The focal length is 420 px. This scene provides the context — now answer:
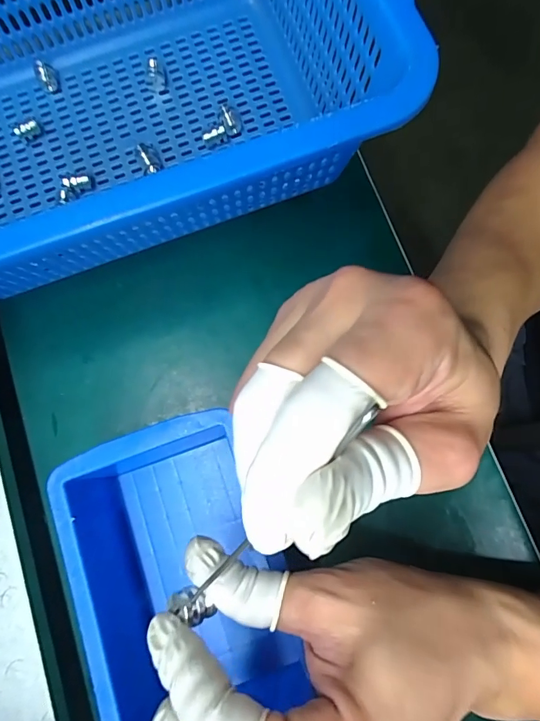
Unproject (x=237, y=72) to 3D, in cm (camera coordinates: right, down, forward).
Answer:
(-2.3, -20.6, 30.1)

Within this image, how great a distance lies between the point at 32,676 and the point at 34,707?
0.014m

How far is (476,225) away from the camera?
0.742ft

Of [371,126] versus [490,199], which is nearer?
[371,126]

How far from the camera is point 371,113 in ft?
0.612

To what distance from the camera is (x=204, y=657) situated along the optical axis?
13.6 centimetres

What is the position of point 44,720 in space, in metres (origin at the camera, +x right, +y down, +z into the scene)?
(-0.110, 0.176, 0.205)

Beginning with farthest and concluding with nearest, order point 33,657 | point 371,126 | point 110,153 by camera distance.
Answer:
point 110,153 → point 33,657 → point 371,126

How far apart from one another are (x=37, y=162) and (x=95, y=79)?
0.246ft

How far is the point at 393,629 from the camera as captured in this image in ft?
0.459

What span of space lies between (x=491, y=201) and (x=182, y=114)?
214mm

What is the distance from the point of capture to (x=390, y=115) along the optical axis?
18.6 cm

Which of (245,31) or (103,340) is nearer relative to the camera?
(103,340)

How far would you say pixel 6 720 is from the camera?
206 mm

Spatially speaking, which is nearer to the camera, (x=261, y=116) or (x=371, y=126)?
(x=371, y=126)

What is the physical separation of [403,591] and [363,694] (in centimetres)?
3.6

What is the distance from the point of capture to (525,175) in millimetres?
240

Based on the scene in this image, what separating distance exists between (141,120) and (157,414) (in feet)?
0.677

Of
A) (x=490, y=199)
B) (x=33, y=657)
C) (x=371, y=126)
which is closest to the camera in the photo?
(x=371, y=126)

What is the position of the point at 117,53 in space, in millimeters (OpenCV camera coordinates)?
(-111, -223, 306)

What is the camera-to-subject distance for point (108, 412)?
0.260 m

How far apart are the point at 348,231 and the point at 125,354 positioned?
165mm

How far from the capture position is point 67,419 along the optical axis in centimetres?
26.1
